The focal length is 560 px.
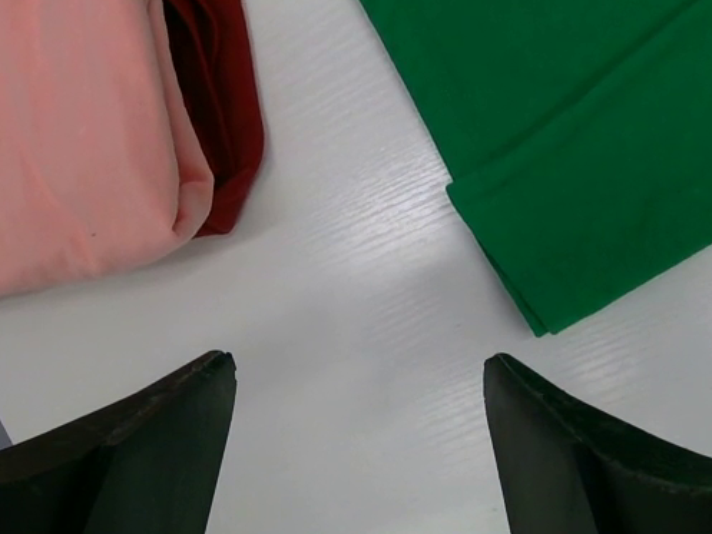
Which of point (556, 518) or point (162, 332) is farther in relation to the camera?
point (162, 332)

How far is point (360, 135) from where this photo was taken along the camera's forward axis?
0.255m

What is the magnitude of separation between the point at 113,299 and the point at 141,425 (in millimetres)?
231

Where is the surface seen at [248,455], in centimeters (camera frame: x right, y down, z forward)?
(-5.7, 10.1, 29.6)

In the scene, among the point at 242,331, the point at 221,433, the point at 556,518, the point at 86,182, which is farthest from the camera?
the point at 242,331

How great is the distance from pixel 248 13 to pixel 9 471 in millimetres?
237

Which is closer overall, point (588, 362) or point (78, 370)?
point (588, 362)

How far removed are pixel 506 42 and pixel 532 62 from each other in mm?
13

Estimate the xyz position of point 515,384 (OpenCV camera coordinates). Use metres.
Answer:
(0.034, 0.025, 0.116)

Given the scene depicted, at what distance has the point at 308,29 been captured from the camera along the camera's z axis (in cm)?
25.5

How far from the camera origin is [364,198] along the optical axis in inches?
10.17

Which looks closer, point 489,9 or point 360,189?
point 489,9

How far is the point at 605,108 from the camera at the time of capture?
0.728ft

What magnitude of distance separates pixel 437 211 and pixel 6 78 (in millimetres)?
190

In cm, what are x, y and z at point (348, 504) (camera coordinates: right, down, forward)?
(-0.4, 12.3, 28.3)

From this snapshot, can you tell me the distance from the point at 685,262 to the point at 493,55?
11.6 centimetres

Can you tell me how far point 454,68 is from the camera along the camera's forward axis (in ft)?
0.779

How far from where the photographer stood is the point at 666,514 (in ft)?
0.178

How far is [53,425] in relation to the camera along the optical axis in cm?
33.4

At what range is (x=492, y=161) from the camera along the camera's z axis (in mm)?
237

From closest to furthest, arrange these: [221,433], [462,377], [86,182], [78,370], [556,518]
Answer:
[556,518], [221,433], [86,182], [462,377], [78,370]

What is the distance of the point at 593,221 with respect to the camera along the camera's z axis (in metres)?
0.227

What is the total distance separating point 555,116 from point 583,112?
0.011 metres
